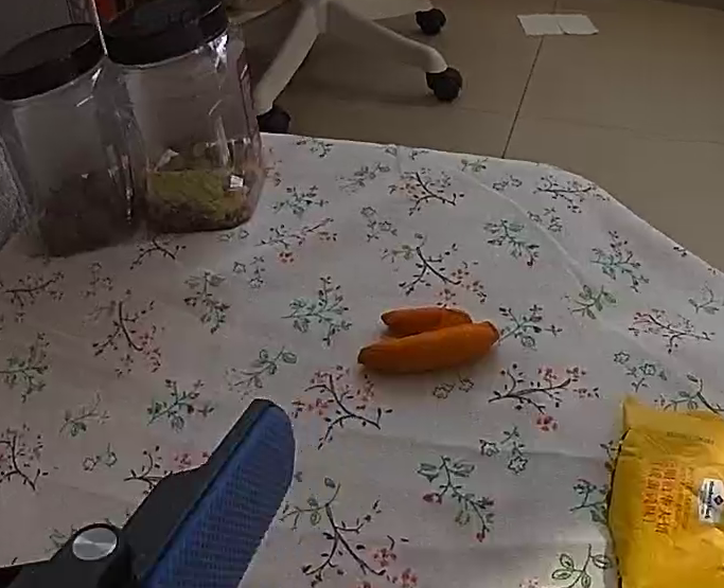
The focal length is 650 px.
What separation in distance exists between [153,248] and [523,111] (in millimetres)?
795

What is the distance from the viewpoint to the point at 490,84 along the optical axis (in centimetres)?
117.0

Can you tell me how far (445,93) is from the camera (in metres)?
1.12

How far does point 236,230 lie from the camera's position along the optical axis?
489mm

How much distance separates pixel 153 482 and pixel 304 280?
0.560 feet

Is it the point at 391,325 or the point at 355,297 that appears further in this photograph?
the point at 355,297

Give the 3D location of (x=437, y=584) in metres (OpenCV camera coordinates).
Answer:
(0.029, 0.137, 0.287)

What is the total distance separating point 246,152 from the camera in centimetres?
50.1

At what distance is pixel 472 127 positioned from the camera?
1.06 meters

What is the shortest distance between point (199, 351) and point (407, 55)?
86.3 centimetres

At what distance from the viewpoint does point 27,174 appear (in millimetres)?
461

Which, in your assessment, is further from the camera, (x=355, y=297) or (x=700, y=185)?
(x=700, y=185)

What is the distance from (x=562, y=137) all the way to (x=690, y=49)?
532 mm

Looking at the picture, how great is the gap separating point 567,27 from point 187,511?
149.0cm

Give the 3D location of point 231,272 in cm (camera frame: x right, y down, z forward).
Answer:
(-9.1, -1.3, 44.9)

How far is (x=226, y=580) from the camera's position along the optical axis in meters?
0.10

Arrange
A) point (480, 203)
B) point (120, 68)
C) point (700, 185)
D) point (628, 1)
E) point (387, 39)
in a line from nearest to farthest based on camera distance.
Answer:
1. point (120, 68)
2. point (480, 203)
3. point (700, 185)
4. point (387, 39)
5. point (628, 1)

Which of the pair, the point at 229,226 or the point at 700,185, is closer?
the point at 229,226

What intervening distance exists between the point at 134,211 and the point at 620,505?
40.7cm

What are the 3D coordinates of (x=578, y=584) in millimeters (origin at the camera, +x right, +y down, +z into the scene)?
(91, 135, 267)

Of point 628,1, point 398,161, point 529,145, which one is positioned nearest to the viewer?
point 398,161

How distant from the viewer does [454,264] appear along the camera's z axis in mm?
437

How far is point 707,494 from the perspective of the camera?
26.9 centimetres
